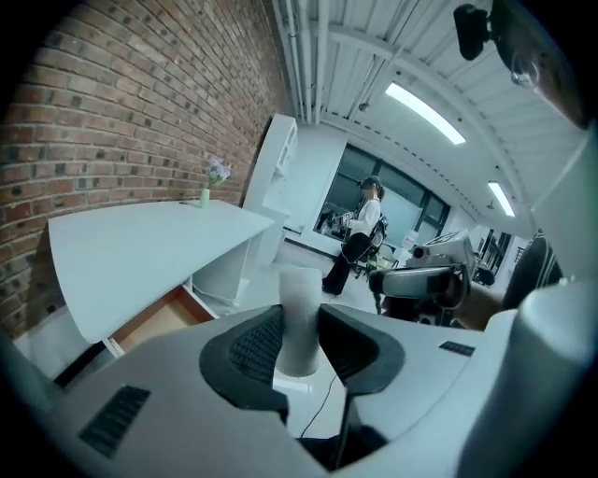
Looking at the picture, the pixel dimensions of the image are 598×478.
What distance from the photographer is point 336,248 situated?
3.322 metres

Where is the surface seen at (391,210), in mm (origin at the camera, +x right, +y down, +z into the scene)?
(2465, -760, 3427)

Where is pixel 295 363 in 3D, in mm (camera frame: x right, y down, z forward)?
(-4, 109, 99)

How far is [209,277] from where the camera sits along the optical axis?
3.534ft

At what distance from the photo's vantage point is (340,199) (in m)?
3.487

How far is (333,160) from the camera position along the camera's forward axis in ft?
9.508

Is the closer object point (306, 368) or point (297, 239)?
point (306, 368)

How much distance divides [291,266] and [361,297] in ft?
4.108

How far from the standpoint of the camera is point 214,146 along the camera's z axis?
95.3 cm

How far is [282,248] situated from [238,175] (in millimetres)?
1711

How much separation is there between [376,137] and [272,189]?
2704 millimetres

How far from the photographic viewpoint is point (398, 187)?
130.24 inches

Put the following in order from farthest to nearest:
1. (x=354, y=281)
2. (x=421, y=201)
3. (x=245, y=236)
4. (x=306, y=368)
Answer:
(x=421, y=201), (x=354, y=281), (x=245, y=236), (x=306, y=368)

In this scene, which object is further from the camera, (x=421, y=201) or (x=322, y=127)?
(x=421, y=201)

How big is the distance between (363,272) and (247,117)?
11.601 ft

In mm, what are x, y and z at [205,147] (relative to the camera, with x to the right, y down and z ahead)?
(-742, -713, 862)

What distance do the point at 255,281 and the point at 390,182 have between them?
3.976 meters

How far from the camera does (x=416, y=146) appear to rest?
90.85 inches

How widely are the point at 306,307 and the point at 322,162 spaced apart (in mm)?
3358

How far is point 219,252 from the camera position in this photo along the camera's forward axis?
1.556 feet

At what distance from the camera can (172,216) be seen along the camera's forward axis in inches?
22.89

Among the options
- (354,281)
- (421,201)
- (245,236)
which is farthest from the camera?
(421,201)

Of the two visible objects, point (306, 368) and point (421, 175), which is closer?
point (306, 368)
